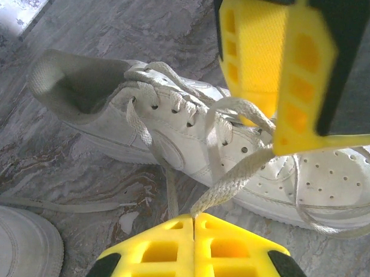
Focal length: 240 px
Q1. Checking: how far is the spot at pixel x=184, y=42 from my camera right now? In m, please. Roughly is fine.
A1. 0.32 m

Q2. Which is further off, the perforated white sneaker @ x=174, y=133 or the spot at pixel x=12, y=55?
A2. the spot at pixel x=12, y=55

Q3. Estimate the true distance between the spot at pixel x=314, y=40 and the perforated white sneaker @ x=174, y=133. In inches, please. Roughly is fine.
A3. 4 in

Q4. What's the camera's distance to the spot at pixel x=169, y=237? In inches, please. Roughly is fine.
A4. 3 in

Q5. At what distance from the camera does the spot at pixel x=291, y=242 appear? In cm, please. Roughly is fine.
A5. 17 cm

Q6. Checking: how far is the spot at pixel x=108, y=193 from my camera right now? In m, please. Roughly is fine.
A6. 0.25 m

